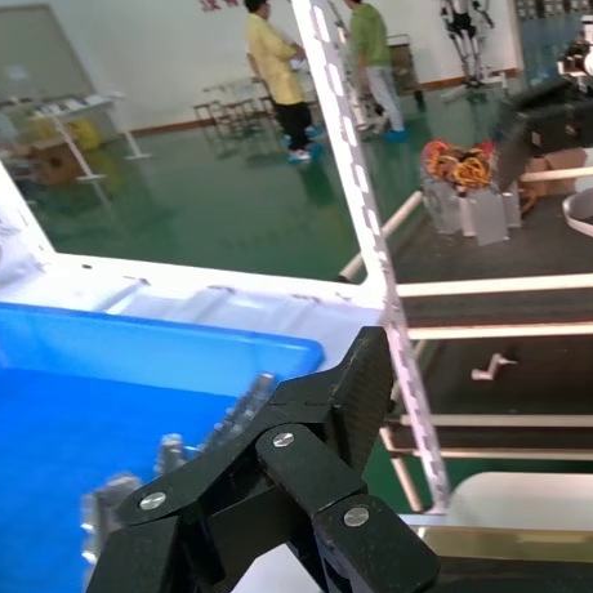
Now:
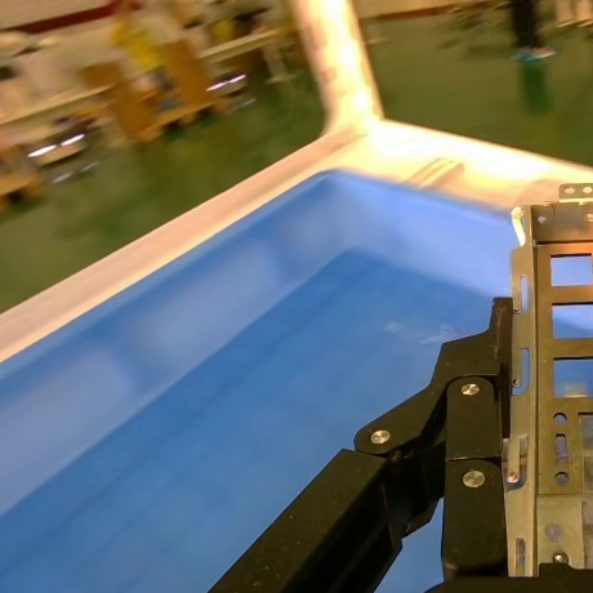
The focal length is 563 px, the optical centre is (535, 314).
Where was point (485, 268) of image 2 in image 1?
[134, 366]
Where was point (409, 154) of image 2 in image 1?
[88, 279]
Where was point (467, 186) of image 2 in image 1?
[140, 300]
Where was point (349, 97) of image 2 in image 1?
[13, 238]
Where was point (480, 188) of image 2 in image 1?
[151, 301]
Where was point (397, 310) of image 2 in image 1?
[53, 414]
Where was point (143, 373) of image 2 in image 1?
out of view
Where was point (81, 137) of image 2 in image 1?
out of view
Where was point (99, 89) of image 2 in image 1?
out of view
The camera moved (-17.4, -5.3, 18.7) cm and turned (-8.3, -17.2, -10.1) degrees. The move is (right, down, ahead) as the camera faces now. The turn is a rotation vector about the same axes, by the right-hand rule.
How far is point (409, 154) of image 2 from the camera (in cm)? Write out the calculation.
In image 1: (88, 279)
Lens distortion: small
With the camera's turn undone = (88, 279) rotated by (8.3, 17.2, 10.1) degrees = (325, 154)
Shift in x = 325 − 409 = -84 px
Pixels from centre = 325 − 535 = -210 px
Depth = (focal length × move right − pixels from centre × move ahead) ÷ shift = (563 × (-17.4) − (-210) × 18.7) ÷ (-84) = (-9796.2 − (-3927)) ÷ (-84) = -5869.2 ÷ (-84) = 69.9 cm
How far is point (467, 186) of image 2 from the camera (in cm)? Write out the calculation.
In image 1: (140, 300)
Lens distortion: small
With the camera's turn undone = (140, 300) rotated by (8.3, 17.2, 10.1) degrees = (362, 178)
Shift in x = 362 − 467 = -105 px
Pixels from centre = 362 − 535 = -173 px
Depth = (focal length × move right − pixels from centre × move ahead) ÷ shift = (563 × (-17.4) − (-173) × 18.7) ÷ (-105) = (-9796.2 − (-3235.1)) ÷ (-105) = -6561.1 ÷ (-105) = 62.5 cm
